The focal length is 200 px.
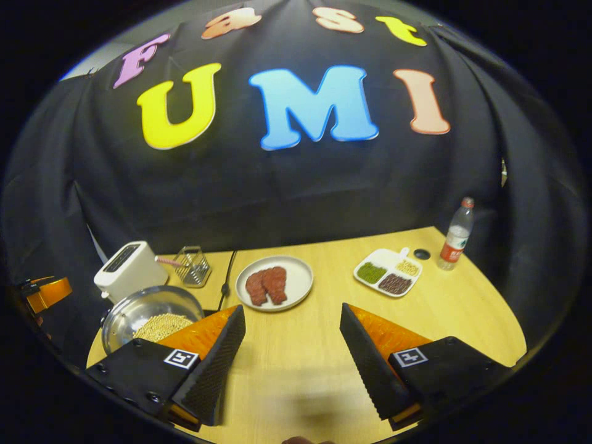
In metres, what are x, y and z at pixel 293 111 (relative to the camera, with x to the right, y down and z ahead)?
(-0.005, -0.365, 0.498)

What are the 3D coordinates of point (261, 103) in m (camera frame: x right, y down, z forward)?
(-0.099, -0.399, 0.482)

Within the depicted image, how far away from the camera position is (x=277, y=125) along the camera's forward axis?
516 mm

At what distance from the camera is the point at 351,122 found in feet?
1.680

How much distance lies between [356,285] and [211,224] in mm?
528

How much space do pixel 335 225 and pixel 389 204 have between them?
209mm

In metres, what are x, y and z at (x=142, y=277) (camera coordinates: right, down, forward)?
(-0.437, 0.175, 0.420)

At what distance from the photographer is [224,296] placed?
47.4 centimetres

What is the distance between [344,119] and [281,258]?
20.07 inches

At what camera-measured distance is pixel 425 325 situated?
11.79 inches

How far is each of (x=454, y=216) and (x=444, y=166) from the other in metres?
0.295

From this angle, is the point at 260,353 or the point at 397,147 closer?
the point at 260,353

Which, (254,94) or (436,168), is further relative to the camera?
(436,168)

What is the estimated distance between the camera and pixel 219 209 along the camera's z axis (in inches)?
25.15

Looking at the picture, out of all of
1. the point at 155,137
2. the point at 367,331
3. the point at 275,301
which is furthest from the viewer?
the point at 155,137

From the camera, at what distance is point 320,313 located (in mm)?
401

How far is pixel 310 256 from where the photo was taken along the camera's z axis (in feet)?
1.985

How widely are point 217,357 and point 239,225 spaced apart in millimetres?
617

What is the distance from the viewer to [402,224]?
660mm

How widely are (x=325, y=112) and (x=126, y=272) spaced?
29.57 inches

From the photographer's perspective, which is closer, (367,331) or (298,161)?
(367,331)

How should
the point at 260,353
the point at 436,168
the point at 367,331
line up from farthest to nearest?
1. the point at 436,168
2. the point at 260,353
3. the point at 367,331

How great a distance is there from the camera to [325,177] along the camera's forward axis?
594 millimetres
